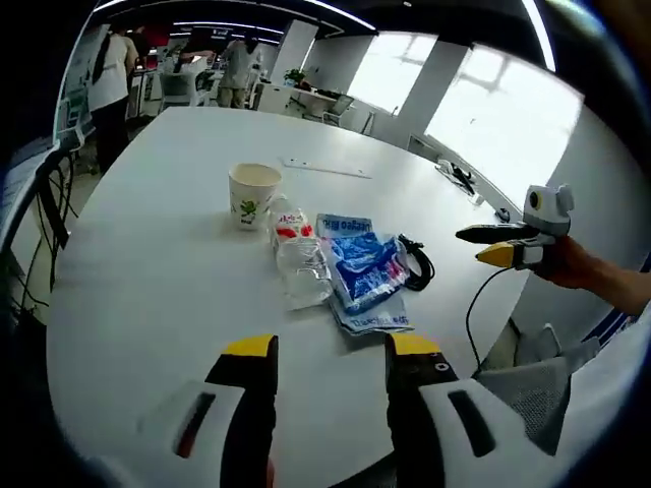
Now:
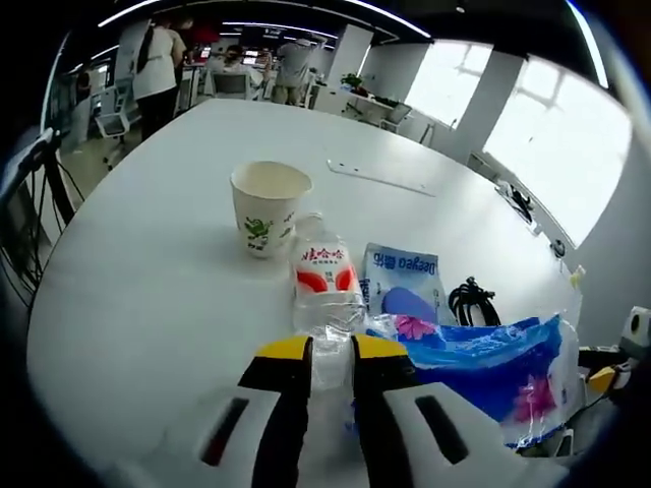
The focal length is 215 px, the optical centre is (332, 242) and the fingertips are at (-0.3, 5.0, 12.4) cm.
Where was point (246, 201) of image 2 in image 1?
[241, 189]
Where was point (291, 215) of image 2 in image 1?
[270, 197]
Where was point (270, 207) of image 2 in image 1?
[258, 192]
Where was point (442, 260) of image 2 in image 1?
[378, 224]
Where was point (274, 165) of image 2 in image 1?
[254, 165]
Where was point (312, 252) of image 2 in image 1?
[285, 217]
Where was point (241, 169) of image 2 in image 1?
[233, 168]
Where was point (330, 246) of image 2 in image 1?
[295, 214]
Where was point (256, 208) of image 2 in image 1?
[249, 193]
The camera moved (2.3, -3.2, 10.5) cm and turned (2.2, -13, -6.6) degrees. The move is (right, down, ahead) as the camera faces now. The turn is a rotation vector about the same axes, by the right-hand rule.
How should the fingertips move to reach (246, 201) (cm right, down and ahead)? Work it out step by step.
In image 1: (241, 189)
Lens distortion: small
With the camera's turn undone = (241, 189) rotated by (-2.2, 13, 6.6) degrees = (300, 194)
Disparity in x = 300 - 246 = 54 px
Pixels from centre = 300 - 332 = -32 px
Depth = (focal length · move right - pixels from centre · move ahead) / disparity = (215 · 2.3 - (-32) · 10.5) / 54 = (494.5 - (-336)) / 54 = 830.5 / 54 = 15.4 cm
Right of the camera ≈ -6.6 cm
Down from the camera ≈ -3.1 cm
From the fingertips = (right, down, depth) - fingertips = (-6.6, -3.1, 15.4) - (-0.3, 5.0, 12.4) = (-6.3, -8.1, 3.0) cm
If I closed now, would that point be between the fingertips? no
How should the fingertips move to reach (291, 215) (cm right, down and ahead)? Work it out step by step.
In image 1: (270, 197)
Lens distortion: too large to triangulate
Estimated depth ≈ 18.4 cm
Right of the camera = (x - centre x) · depth / focal length = (291 - 332) · 18.4 / 215 = -3.5 cm
Down from the camera = (y - centre y) · depth / focal length = (215 - 242) · 18.4 / 215 = -2.3 cm
From the fingertips = (right, down, depth) - fingertips = (-3.5, -2.3, 18.4) - (-0.3, 5.0, 12.4) = (-3.2, -7.3, 6.0) cm
If I closed now, would that point be between the fingertips? no
